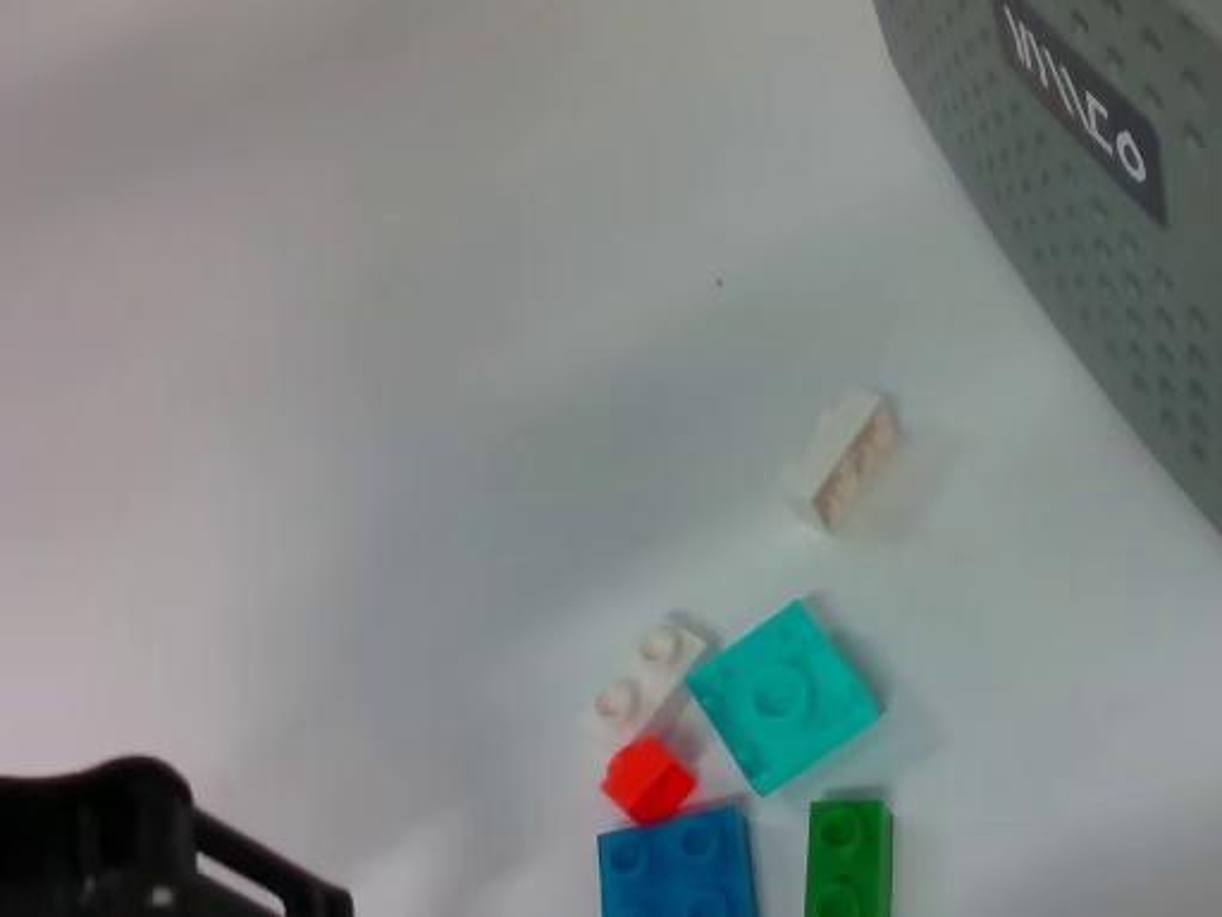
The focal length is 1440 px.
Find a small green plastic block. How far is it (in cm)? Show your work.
Pixel: (850, 829)
Edge pixels: (807, 882), (891, 882)
Apparent size = 891 − 807 = 84 px
True size ≈ 1.7 cm
Depth = focal length × true size / apparent size = 1440 × 1.7 / 84 = 29.1 cm
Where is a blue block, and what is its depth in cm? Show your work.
Pixel: (676, 879)
Edge pixels: (603, 906), (752, 886)
Apparent size = √((752 − 603)² + (906 − 886)²) = 150 px
True size ≈ 3.2 cm
Depth = focal length × true size / apparent size = 1440 × 3.2 / 150 = 30.7 cm
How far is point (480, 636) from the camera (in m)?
0.355
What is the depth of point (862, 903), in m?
0.285
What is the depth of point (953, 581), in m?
0.324
